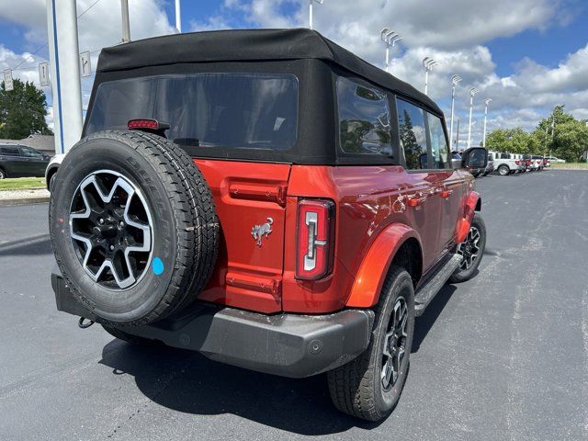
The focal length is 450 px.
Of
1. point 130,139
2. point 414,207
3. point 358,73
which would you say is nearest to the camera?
point 130,139

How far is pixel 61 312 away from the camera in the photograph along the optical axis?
13.3 ft

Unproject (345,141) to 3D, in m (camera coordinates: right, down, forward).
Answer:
(0.28, -0.42, 2.40)

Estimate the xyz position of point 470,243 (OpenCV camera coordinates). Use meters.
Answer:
(2.18, 0.28, 5.50)

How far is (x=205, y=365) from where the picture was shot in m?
3.22

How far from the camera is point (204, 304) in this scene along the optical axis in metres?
2.35

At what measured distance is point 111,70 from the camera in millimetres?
2916

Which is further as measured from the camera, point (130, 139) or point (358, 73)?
point (358, 73)

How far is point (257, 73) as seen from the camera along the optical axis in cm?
238

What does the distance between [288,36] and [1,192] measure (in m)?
13.1

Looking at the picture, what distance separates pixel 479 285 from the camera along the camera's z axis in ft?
17.5

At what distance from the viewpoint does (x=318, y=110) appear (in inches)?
87.0

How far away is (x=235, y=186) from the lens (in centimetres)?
221

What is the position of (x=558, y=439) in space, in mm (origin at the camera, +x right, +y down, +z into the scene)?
(1458, 1209, 2463)

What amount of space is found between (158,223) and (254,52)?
3.44 ft

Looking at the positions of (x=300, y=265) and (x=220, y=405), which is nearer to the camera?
(x=300, y=265)

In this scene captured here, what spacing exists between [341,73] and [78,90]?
1245 centimetres

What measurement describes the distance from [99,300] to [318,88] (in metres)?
1.52

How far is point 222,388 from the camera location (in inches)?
115

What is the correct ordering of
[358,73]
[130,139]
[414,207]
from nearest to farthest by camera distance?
1. [130,139]
2. [358,73]
3. [414,207]

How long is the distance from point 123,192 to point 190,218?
0.44 m

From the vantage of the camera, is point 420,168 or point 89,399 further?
point 420,168

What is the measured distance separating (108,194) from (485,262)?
18.7 ft
